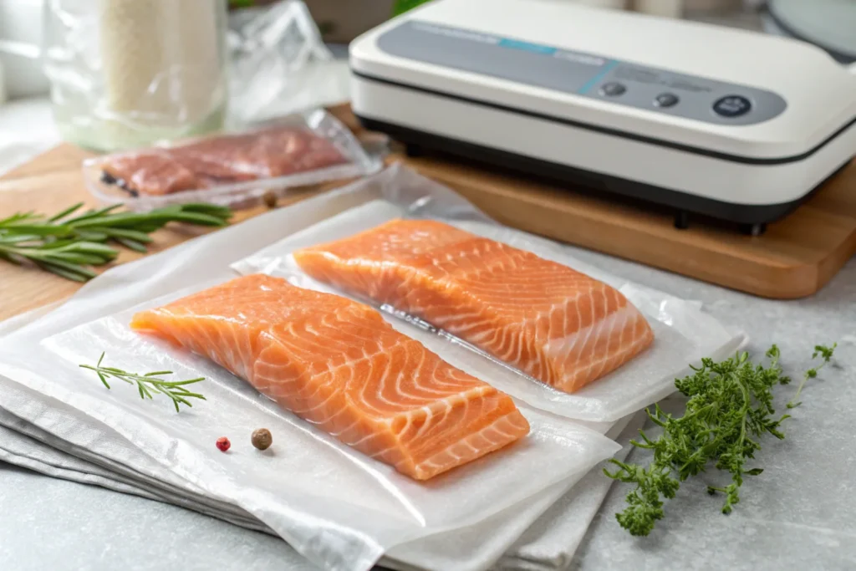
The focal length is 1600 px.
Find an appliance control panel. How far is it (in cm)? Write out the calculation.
Location: (583, 74)
Edges: (381, 37), (782, 112)
Size in pixels = √((782 − 381)² + (112 − 37)²) = 408 px
Physical size ≈ 19.1 cm
Distance from the camera = focal length × physical size / size in pixels = 1600 × 19.1 / 408 = 74.9 cm
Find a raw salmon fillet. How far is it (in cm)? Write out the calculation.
Location: (343, 373)
Edges: (141, 312), (511, 441)
Size in pixels = √((511 − 141)² + (441 − 312)²) = 392 px
Physical size ≈ 15.0 cm
Distance from the camera = focal length × physical size / size in pixels = 1600 × 15.0 / 392 = 61.2 cm
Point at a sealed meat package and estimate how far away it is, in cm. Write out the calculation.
Location: (232, 164)
Edges: (88, 184), (360, 148)
Size in pixels = √((360 − 88)² + (184 − 148)²) = 274 px
Physical size ≈ 13.7 cm
Distance from the camera = focal length × physical size / size in pixels = 1600 × 13.7 / 274 = 80.0 cm
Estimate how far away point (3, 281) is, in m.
0.698
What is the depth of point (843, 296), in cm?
71.8
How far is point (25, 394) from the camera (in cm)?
61.2
